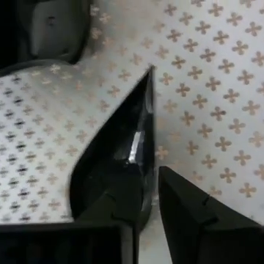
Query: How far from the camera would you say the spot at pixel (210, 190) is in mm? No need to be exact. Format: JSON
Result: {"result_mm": 122}
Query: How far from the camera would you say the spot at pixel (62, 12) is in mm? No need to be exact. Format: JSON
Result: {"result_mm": 155}
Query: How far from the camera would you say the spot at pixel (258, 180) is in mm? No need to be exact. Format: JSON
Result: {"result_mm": 115}
